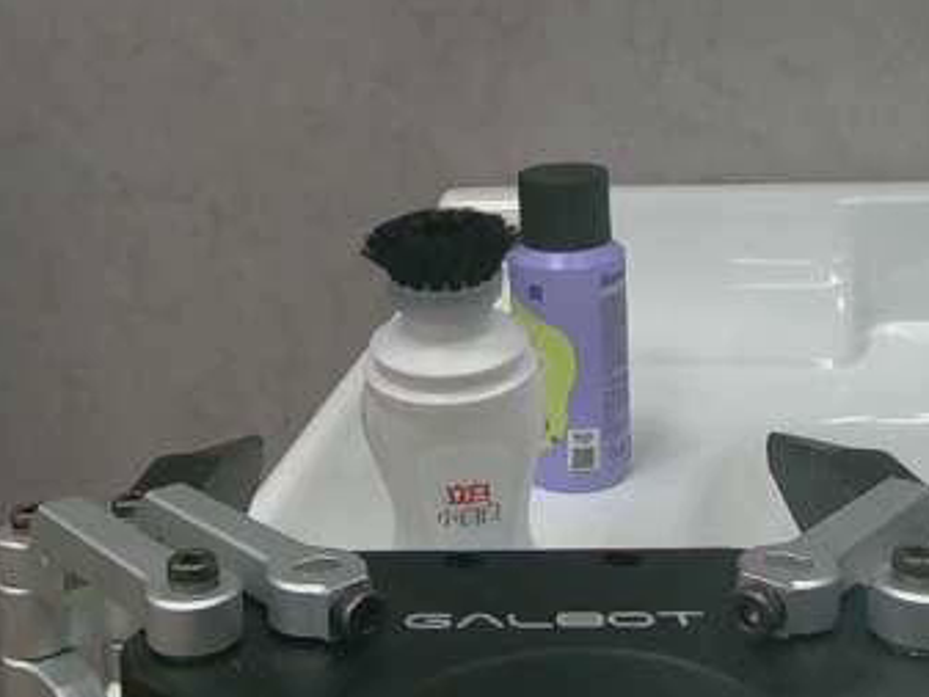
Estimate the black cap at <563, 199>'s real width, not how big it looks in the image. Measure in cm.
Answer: 3.2 centimeters
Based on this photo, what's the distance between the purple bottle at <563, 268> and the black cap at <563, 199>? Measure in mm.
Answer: 25 millimeters
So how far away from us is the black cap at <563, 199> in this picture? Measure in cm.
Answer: 39.0 centimeters
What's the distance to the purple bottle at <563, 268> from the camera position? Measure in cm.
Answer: 39.2 centimeters
